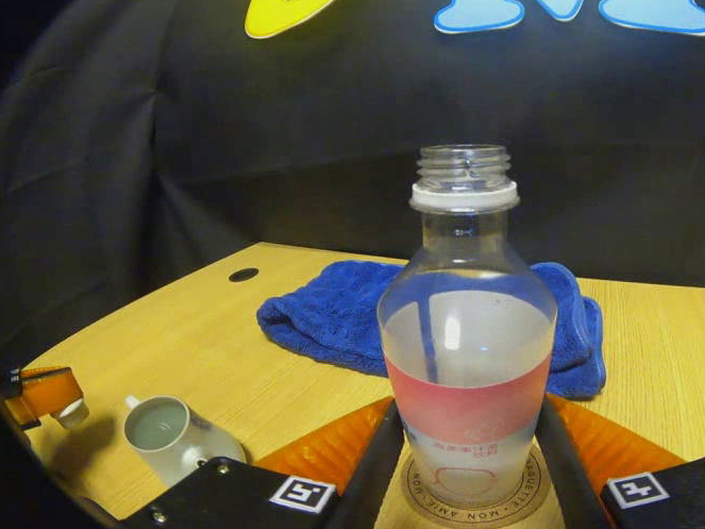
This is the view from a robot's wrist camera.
(1) What depth would a depth sensor at the camera report for the coaster at (474, 505) in centimeters? Tell me briefly.
Solution: Its depth is about 12.8 centimetres.
(2) Length of the straight line joining the coaster at (474, 505) and the point at (221, 171) in centimeters? Tell me briefly.
Solution: Around 79.9 centimetres.
(3) What's the camera depth reading for the point at (393, 362) in centimeters? Tell me briefly.
Solution: It's roughly 10.1 centimetres from the lens.
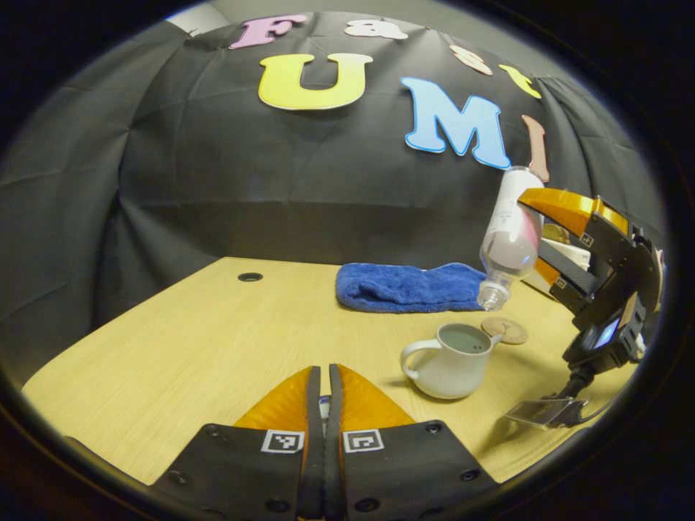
(4) What depth would a depth sensor at the camera report for the worktop at (206, 340) in centimeters? Tell me briefly.
Solution: Its depth is about 24.6 centimetres.
(5) Length of the straight line joining the worktop at (206, 340) and the open teapot at (454, 359) in centimeters? Tell me briefly.
Solution: Around 29.3 centimetres.
(6) What's the camera depth reading for the open teapot at (454, 359) in centimeters? Tell me briefly.
Solution: It's roughly 18.4 centimetres from the lens.
